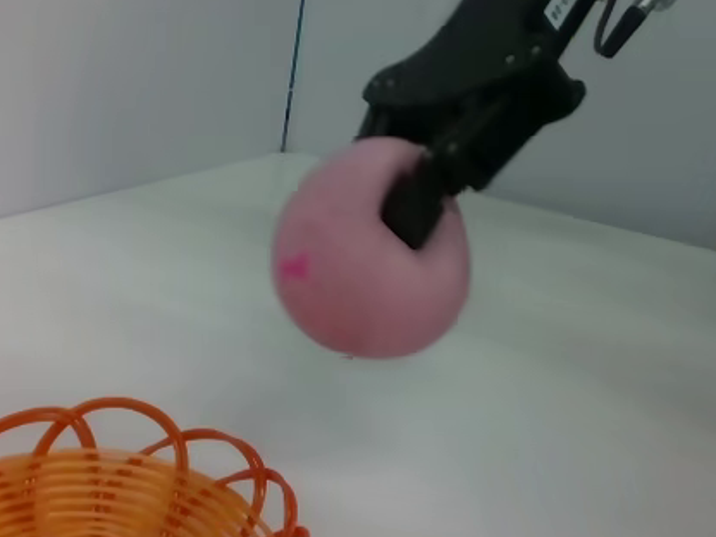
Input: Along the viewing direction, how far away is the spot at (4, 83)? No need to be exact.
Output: About 59 cm.
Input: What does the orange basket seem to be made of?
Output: It seems to be woven from wicker or plastic strands.
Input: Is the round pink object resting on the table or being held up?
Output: It is being held up by the black gripper.
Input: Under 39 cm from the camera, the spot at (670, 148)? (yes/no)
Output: No.
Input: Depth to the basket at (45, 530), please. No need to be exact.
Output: About 30 cm.
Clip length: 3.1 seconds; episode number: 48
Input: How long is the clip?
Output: 3.1 seconds
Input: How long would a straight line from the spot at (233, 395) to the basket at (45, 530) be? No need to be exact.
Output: About 15 cm.
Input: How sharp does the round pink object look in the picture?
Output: Slightly blurry
